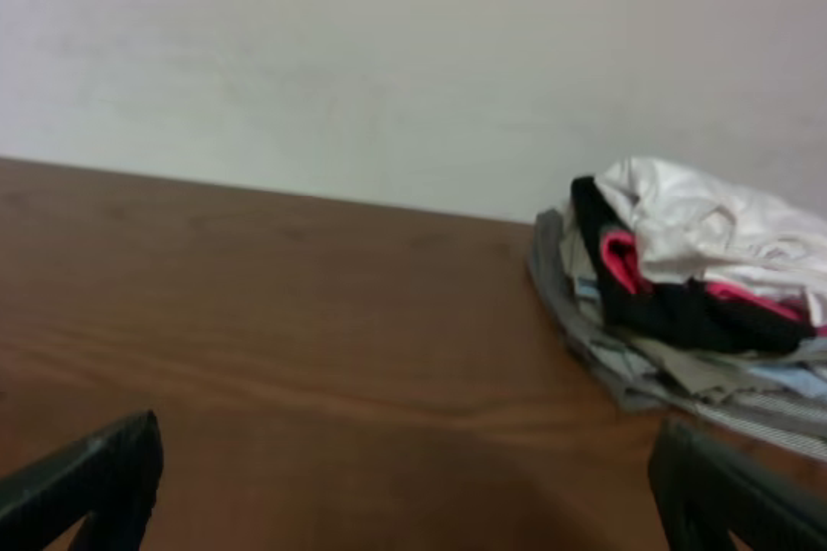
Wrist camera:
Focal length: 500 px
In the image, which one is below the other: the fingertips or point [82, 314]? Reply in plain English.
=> In the image, the fingertips are below point [82, 314].
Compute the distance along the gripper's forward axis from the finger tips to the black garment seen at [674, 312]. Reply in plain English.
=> About 222 mm along the axis.
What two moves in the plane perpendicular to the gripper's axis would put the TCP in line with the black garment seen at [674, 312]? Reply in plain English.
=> Move 180 mm right and 92 mm down.
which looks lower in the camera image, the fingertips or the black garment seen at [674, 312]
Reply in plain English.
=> In the camera image, the fingertips appear lower than the black garment seen at [674, 312].
